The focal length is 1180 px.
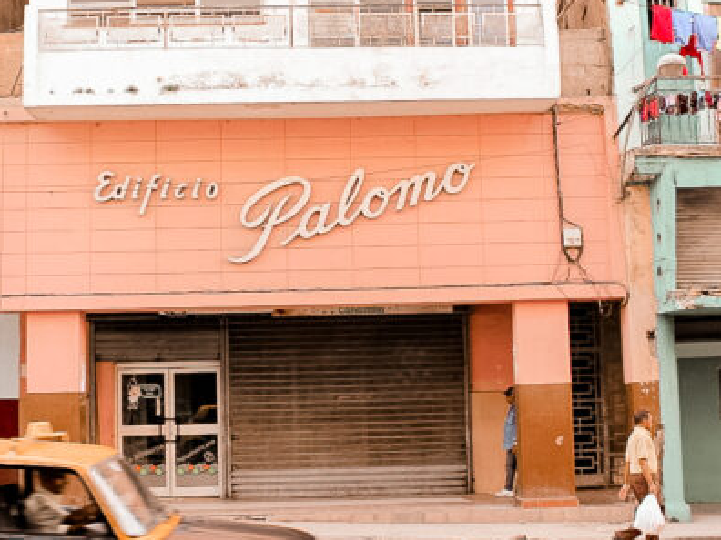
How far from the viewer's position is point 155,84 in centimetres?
1639

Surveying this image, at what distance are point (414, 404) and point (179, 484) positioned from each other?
3915mm

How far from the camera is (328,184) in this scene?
17.2 m

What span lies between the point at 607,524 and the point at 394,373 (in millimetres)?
4365

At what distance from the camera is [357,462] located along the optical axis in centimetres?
1867

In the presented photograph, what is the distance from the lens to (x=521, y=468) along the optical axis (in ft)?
55.9

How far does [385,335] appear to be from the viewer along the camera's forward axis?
62.2ft

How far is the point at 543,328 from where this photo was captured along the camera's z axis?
1727 cm

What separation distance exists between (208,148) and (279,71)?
1.68 meters

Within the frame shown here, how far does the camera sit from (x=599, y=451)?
62.3ft

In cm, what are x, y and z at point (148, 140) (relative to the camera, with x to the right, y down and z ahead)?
(-311, -190, 1723)

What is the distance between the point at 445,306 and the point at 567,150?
3094 mm

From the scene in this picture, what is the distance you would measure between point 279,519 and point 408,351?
3.80 metres

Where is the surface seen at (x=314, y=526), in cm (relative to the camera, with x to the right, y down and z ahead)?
(-62, 342, 1590)

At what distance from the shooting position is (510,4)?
17181mm

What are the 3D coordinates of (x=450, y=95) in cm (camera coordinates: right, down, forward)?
(127, -246, 1655)

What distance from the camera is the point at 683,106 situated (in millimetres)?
16569

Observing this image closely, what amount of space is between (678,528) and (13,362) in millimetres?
10852
